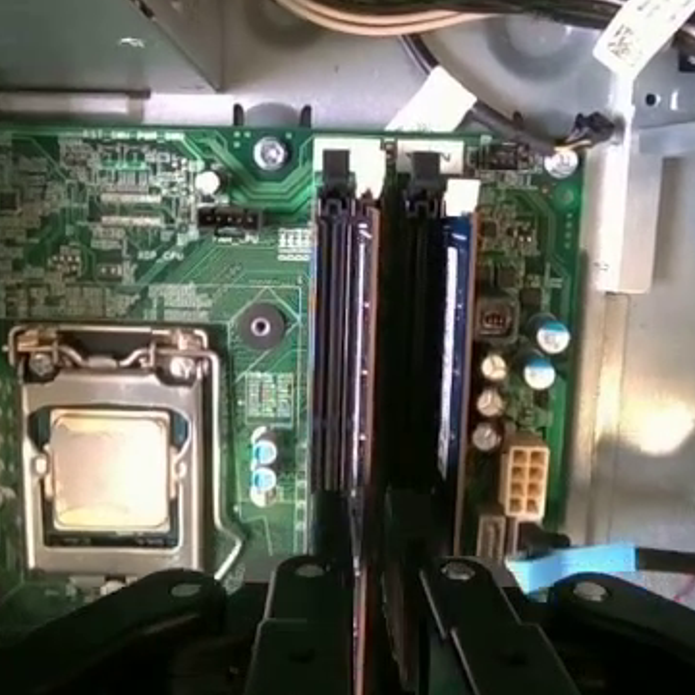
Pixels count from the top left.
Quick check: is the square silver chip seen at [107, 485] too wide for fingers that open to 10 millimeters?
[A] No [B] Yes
[B]

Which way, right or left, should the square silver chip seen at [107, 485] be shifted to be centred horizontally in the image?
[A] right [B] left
[A]

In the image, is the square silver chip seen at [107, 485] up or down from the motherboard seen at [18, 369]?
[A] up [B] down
[B]

